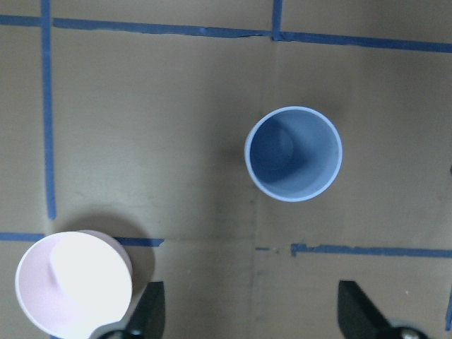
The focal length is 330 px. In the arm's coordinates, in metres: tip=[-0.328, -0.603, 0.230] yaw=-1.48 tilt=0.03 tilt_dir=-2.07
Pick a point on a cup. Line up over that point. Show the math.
Cup: at (74, 275)
Spot straight below the gripper: (234, 196)
Offset right in the image ≈ -0.189 m
Offset up in the image ≈ -0.089 m
Image right, in the arm's axes = (cos(yaw), sin(yaw)) = (cos(-1.48), sin(-1.48)) = (0.091, -0.996)
Image up, in the arm's axes = (-sin(yaw), cos(yaw)) = (0.996, 0.091)
Move = offset right · image right + offset up · image up = -0.189 · (0.091, -0.996) + (-0.089) · (0.996, 0.091) = (-0.106, 0.180) m
Target = tip + move = (-0.328, -0.603) + (-0.106, 0.180) = (-0.434, -0.423) m
Distance to move = √((-0.106)² + 0.180²) = 0.209 m
Lined up already (within 0.02 m)? 0.209 ≥ 0.02, so no
